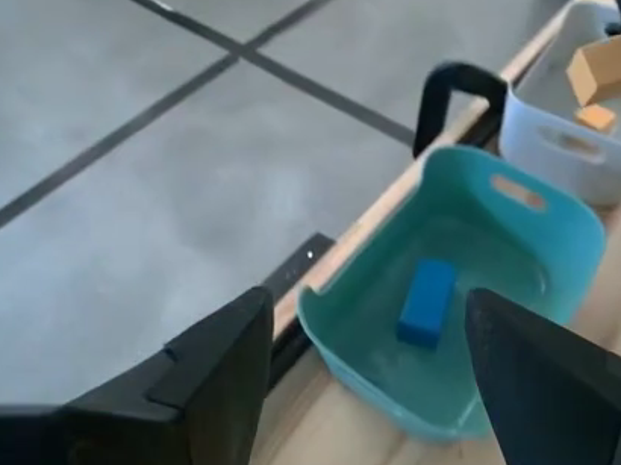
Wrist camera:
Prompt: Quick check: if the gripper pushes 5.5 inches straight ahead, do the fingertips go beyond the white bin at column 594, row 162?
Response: No.

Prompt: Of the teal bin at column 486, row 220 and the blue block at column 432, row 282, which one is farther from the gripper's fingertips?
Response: teal bin

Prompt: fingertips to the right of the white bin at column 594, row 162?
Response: No.

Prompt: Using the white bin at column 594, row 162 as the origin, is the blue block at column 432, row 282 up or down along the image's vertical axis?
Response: down

